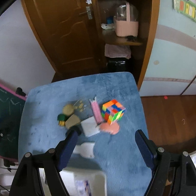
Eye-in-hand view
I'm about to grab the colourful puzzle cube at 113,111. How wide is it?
8.1 cm.

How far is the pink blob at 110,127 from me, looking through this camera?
30.9 cm.

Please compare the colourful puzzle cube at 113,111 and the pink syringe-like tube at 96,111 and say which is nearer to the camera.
The colourful puzzle cube.

